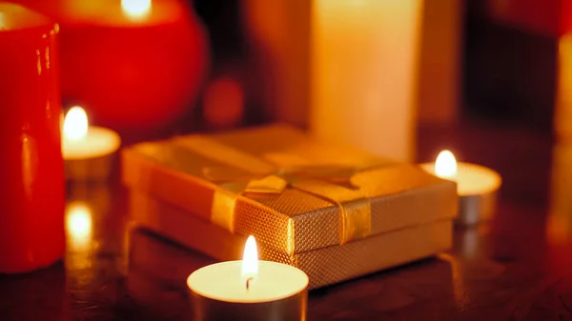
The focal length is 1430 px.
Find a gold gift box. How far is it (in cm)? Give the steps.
Pixel: (291, 202)
Edge pixels: (122, 173), (451, 225)
Span in the image = sqrt((451 - 122)**2 + (225 - 173)**2) = 333 px
True span ~ 12.2 cm
Distance = focal length * true span / span in the image = 1430 * 12.2 / 333 = 52.4 cm
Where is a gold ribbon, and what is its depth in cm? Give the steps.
Pixel: (276, 180)
Edge pixels: (175, 140), (370, 207)
Span in the image = sqrt((370 - 175)**2 + (207 - 140)**2) = 206 px
True span ~ 7.6 cm
Distance = focal length * true span / span in the image = 1430 * 7.6 / 206 = 52.8 cm
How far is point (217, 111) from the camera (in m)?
0.76
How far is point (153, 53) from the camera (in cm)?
67.6
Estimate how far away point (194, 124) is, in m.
0.74
